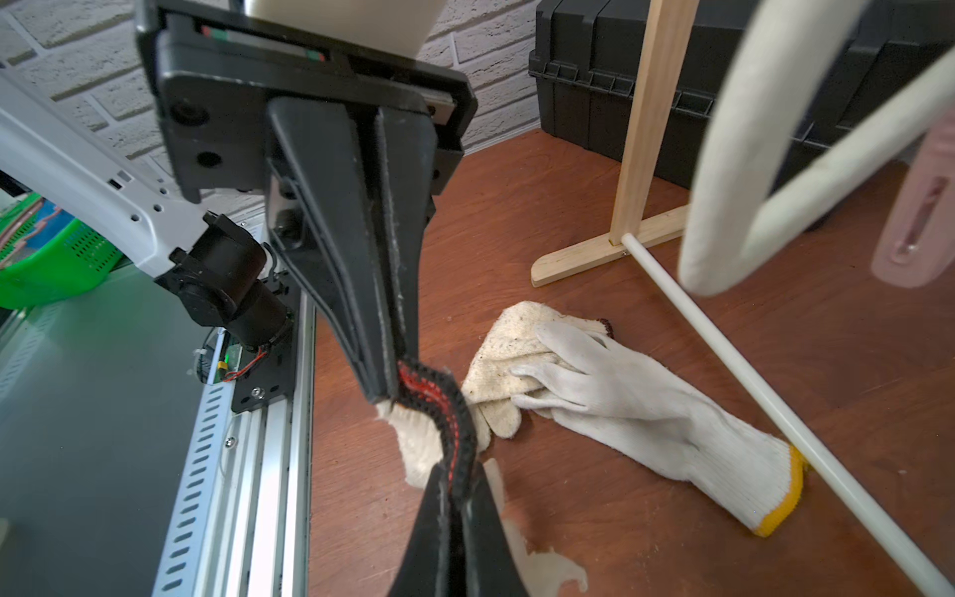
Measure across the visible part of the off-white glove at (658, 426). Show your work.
True size ~ 7.2 cm
Endpoints: (640, 462), (683, 381)
Apparent size = sqrt((683 - 640)**2 + (462 - 381)**2) = 92 px
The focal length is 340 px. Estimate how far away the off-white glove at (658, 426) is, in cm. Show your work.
Distance from the camera = focal length * true size / apparent size = 340 * 7.2 / 92 = 26.6 cm
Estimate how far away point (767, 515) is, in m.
0.22
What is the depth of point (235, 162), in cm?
11.2
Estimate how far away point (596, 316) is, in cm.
34.0
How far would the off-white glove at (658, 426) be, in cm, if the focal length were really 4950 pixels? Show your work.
Distance from the camera = focal length * true size / apparent size = 4950 * 7.2 / 92 = 387.4 cm
